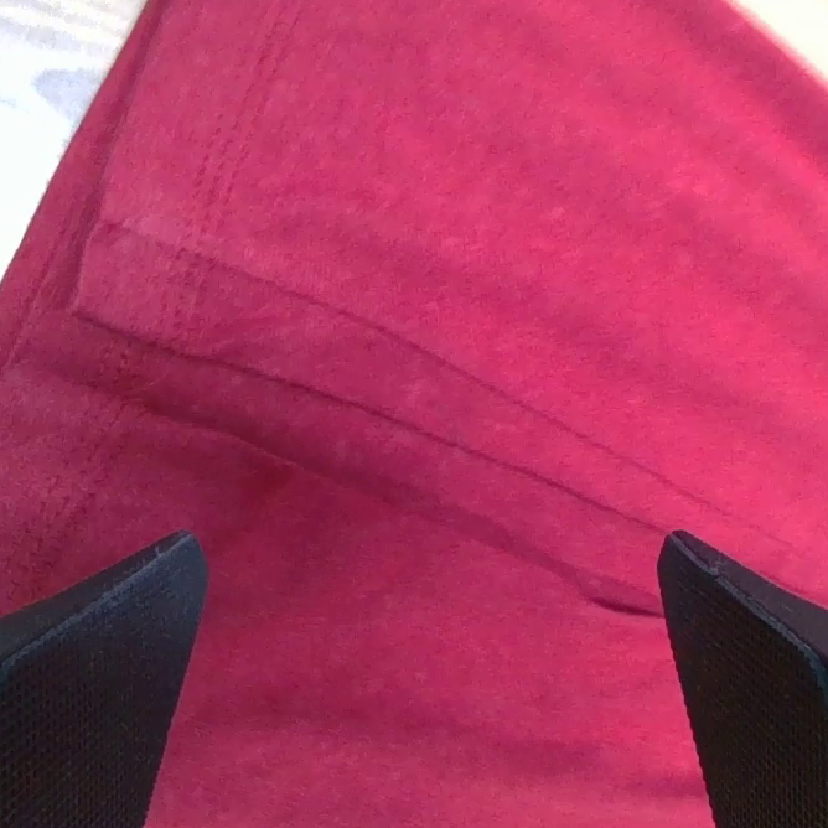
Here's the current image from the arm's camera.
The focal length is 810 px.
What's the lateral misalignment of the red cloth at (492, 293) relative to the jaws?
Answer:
Right: 0.5 in.
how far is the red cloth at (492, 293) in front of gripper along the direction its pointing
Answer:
3.1 in.
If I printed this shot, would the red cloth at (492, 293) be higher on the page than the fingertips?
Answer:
Yes.
